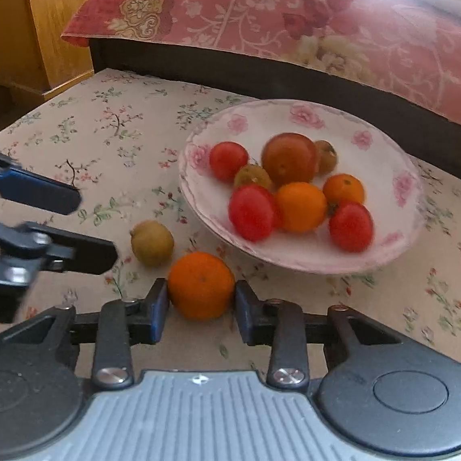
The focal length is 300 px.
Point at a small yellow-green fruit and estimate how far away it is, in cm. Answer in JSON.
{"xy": [153, 243], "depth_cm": 17.4}
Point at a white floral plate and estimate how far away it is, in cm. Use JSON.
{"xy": [399, 163], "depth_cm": 19.8}
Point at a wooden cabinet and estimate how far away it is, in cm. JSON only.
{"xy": [44, 9], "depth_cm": 55.6}
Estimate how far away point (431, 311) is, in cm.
14.5
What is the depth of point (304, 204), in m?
0.17
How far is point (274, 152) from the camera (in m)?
0.20
